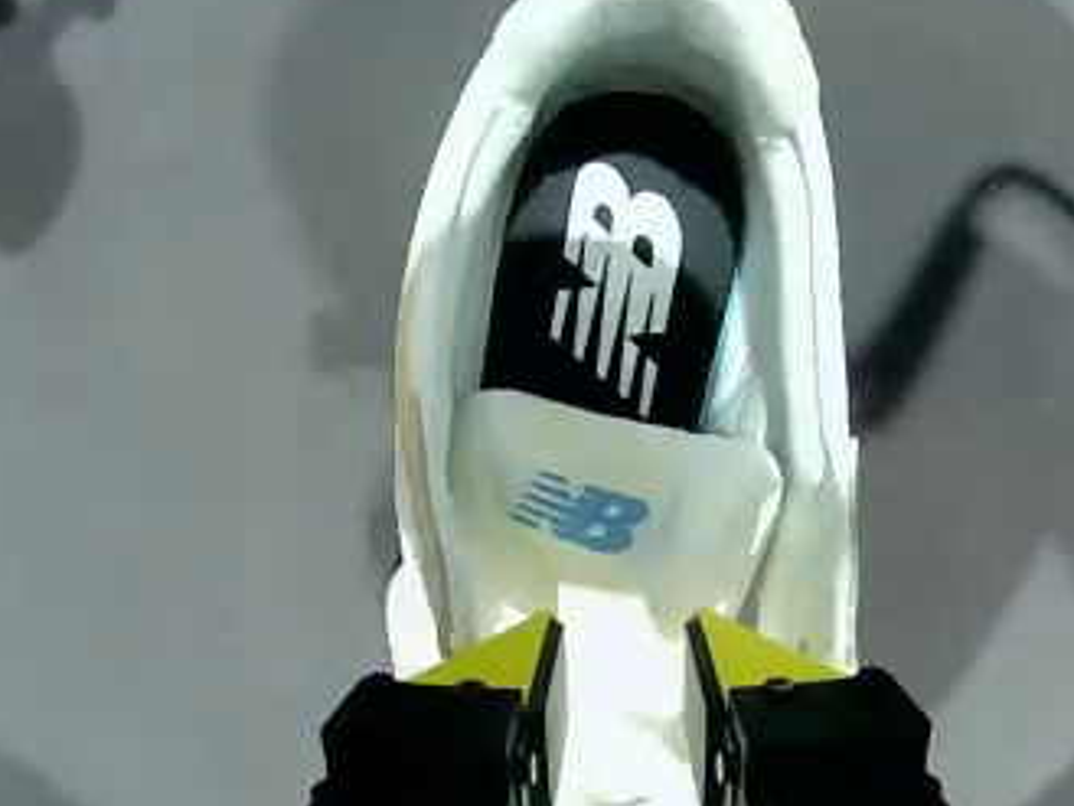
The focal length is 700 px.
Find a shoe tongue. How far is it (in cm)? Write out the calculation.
Pixel: (569, 497)
Endpoints: (590, 586), (625, 423)
Apparent span = √((625 - 590)² + (586 - 423)²) = 167 px
Real span ≈ 3.0 cm
Distance from the camera = focal length × real span / apparent span = 700 × 3.0 / 167 = 12.6 cm
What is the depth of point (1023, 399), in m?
0.221
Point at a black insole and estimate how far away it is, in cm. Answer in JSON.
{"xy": [628, 217], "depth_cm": 16.4}
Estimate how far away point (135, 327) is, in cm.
19.5
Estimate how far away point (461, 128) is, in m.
0.116
